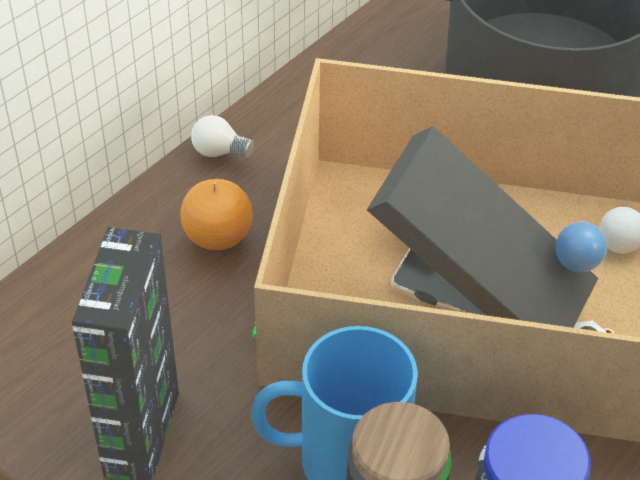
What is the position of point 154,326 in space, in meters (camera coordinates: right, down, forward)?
(-0.115, 0.060, 0.908)

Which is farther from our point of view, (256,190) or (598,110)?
(256,190)

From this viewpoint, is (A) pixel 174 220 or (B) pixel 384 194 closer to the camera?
(B) pixel 384 194

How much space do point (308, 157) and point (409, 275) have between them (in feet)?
0.441

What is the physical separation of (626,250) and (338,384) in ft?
0.974

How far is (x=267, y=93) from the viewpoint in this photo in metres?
1.265

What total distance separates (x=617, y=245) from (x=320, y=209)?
259mm

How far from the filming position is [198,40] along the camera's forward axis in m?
1.258

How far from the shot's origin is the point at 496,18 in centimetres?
134.1

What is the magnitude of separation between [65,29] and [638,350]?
53.7cm

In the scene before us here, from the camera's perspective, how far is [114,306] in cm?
84.5

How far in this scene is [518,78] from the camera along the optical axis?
1.174 m

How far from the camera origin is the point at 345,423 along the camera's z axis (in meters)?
0.887

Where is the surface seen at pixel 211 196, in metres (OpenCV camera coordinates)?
(-0.091, -0.036, 1.093)

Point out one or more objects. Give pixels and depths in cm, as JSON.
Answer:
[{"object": "box", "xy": [477, 235], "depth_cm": 100.3}, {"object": "ball", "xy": [621, 229], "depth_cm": 110.1}]

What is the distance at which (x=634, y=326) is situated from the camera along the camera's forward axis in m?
1.074

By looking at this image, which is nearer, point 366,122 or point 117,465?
point 117,465

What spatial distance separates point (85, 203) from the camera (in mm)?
1243
